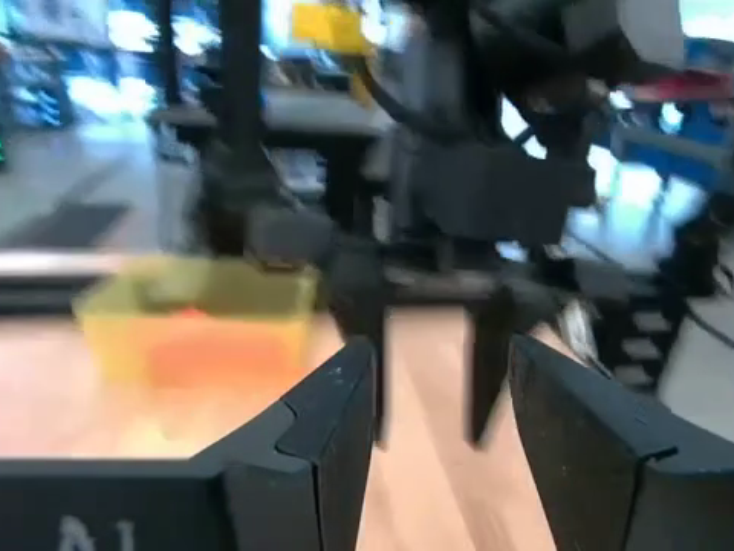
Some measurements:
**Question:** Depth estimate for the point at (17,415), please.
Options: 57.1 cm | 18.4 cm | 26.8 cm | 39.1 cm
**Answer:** 39.1 cm

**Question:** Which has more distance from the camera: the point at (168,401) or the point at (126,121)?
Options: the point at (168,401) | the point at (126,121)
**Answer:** the point at (126,121)

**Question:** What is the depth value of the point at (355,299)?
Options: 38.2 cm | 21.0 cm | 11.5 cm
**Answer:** 21.0 cm

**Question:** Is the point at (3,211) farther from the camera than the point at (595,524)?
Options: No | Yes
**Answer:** Yes

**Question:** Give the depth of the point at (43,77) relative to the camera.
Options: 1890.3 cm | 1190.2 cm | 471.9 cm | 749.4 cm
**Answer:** 471.9 cm

